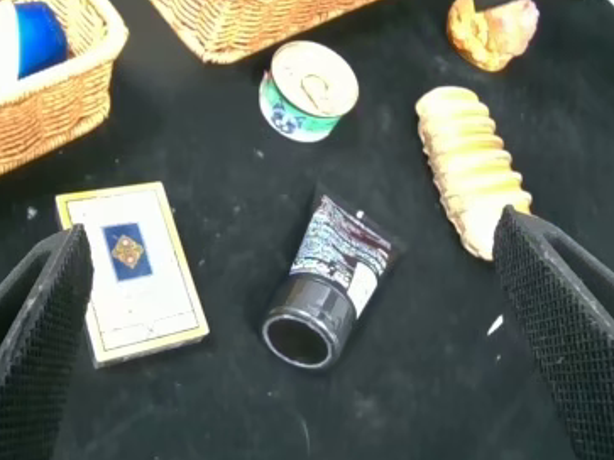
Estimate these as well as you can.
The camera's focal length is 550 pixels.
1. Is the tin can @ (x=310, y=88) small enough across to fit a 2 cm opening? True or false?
False.
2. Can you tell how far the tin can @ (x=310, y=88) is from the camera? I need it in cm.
I'd say 37.2 cm.
